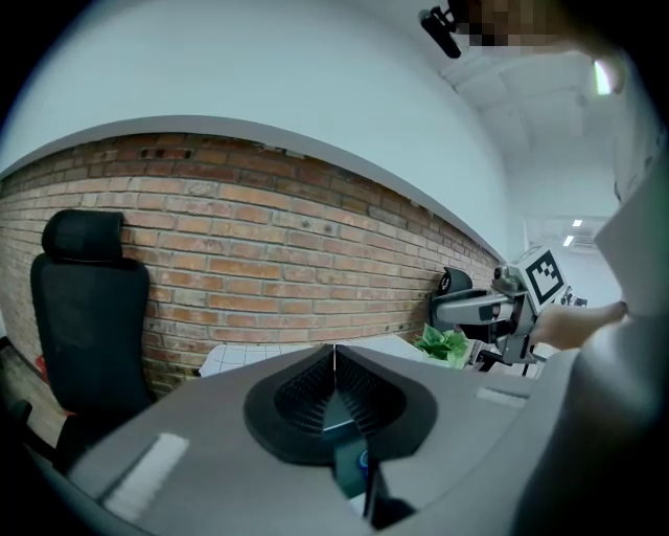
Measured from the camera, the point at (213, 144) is 36.5 centimetres away.
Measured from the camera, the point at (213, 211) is 40.5 centimetres away.
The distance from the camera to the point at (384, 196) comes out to 64.9 centimetres.
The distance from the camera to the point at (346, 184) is 57.1 centimetres.
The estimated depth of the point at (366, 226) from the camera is 62.9 centimetres.
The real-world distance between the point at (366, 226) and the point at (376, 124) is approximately 39.8 centimetres.
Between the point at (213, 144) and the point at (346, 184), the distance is 49.7 centimetres.
